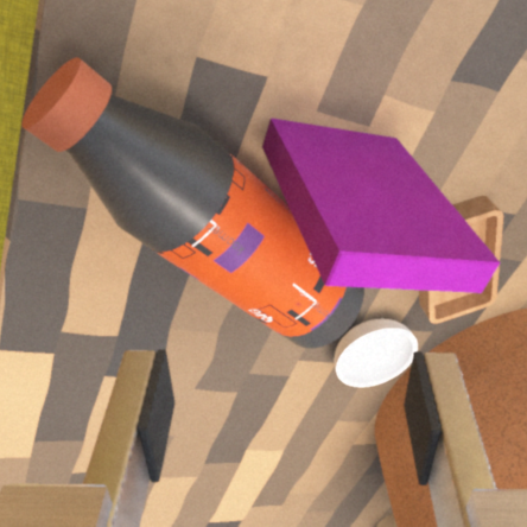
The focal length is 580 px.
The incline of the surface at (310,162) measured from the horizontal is 90°.
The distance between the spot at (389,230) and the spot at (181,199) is 2.9 inches.
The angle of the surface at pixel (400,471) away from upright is 7°.
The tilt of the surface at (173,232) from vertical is 80°.
